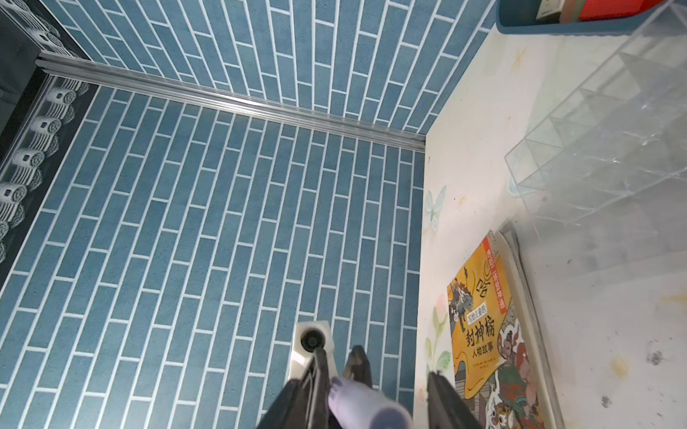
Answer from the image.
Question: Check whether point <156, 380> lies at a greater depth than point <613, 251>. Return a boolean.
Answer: true

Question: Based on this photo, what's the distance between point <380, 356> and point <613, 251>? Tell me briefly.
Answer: About 505 millimetres.

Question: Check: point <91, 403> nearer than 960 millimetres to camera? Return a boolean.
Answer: true

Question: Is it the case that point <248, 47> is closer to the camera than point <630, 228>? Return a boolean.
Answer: false

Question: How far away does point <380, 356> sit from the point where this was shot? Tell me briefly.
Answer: Somewhere near 608 millimetres.

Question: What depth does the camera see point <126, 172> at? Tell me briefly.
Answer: Looks like 690 millimetres.

